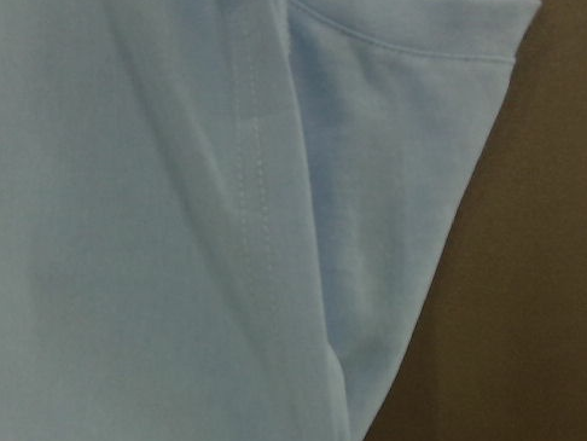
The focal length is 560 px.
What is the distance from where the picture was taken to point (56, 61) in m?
0.18

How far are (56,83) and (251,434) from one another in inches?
5.04

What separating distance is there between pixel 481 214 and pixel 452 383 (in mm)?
52

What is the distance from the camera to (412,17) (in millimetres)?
177

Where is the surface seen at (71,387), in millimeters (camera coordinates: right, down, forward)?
(-70, 52, 173)

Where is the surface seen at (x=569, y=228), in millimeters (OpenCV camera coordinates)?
(82, 3, 167)

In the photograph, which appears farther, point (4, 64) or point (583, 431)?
point (4, 64)

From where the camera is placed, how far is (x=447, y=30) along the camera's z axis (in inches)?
6.90

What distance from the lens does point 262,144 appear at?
0.17m

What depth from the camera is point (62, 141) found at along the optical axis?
0.600 ft

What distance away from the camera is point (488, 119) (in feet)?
0.56

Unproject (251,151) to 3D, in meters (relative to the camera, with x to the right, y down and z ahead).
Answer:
(-0.013, -0.021, 0.173)

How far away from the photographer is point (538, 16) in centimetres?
17.5

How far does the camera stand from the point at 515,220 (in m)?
0.17

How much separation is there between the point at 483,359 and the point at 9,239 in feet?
0.51

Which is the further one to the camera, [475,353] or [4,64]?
[4,64]

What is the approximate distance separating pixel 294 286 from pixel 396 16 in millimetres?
90

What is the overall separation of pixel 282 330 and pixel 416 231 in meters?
0.05

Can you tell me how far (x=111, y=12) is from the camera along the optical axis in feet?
0.60
